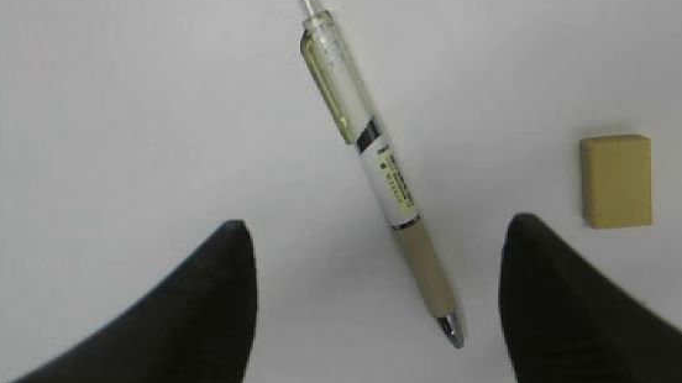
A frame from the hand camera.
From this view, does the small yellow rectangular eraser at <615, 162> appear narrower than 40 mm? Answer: Yes
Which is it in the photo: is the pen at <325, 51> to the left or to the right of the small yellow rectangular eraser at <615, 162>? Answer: Left
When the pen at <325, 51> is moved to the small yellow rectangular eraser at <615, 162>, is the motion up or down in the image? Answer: Down
